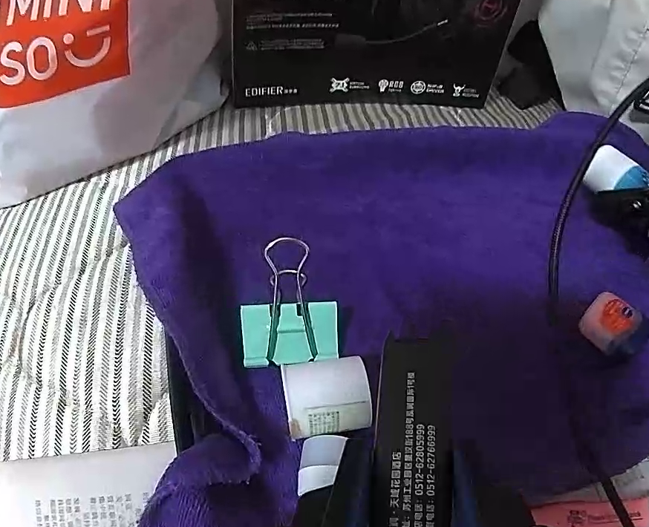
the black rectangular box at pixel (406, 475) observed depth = 10.9 cm
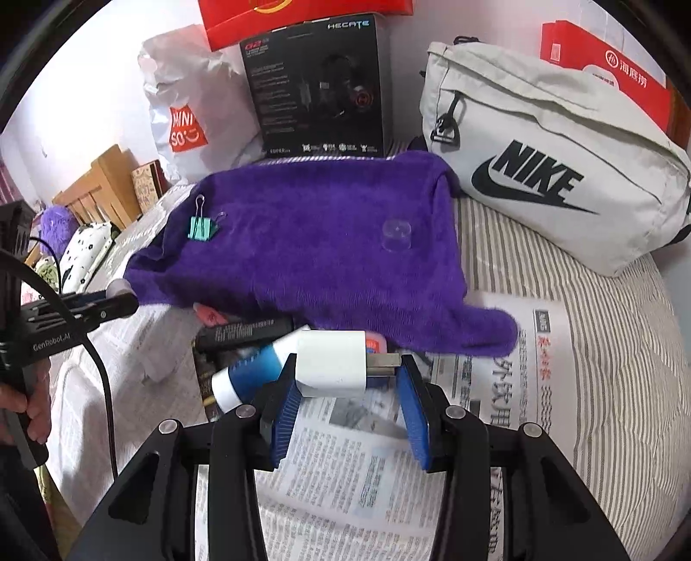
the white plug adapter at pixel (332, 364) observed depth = 10.3 cm
